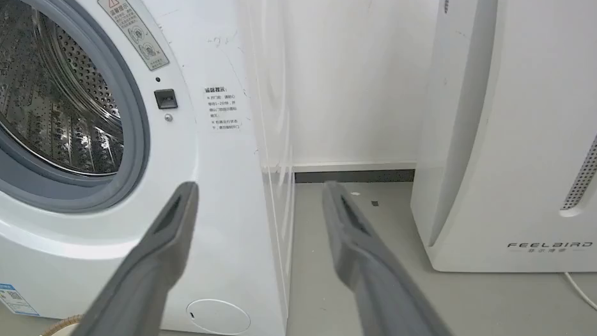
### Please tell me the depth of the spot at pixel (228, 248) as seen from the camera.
About 42.9 cm

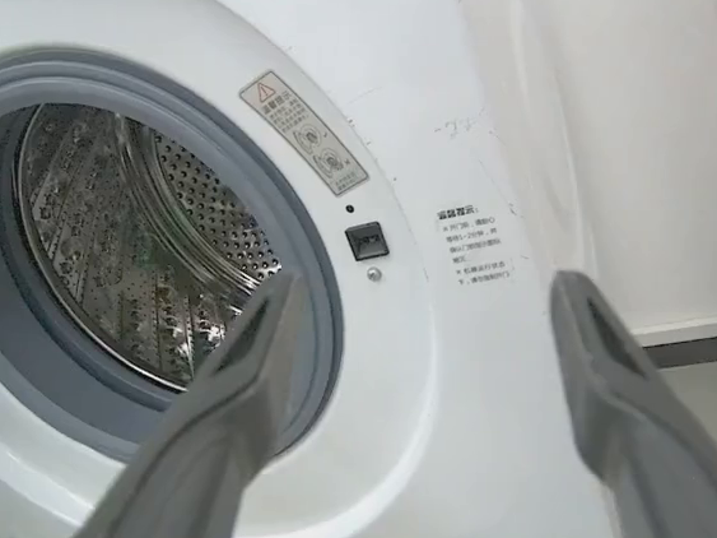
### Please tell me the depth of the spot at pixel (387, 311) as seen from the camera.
About 39.9 cm

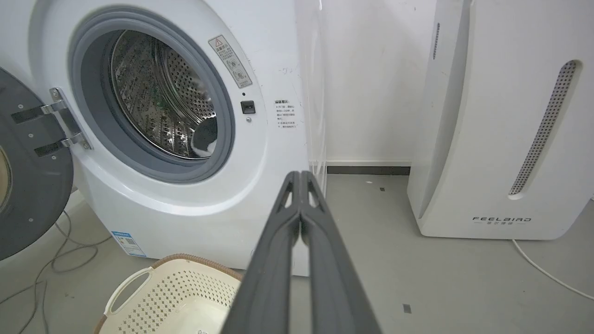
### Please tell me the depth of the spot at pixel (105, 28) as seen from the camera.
About 36.2 cm

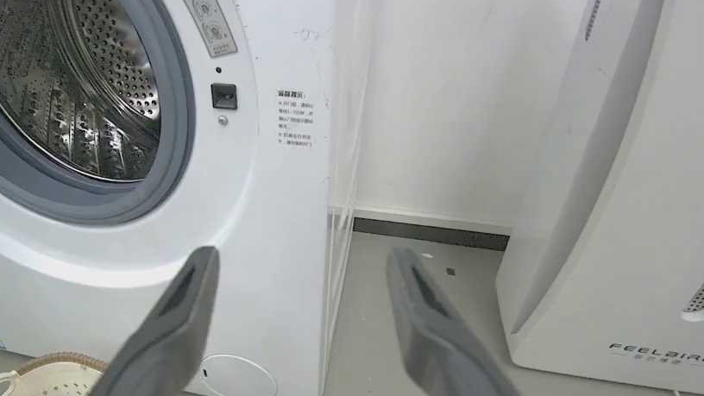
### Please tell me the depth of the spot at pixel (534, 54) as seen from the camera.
About 79.3 cm

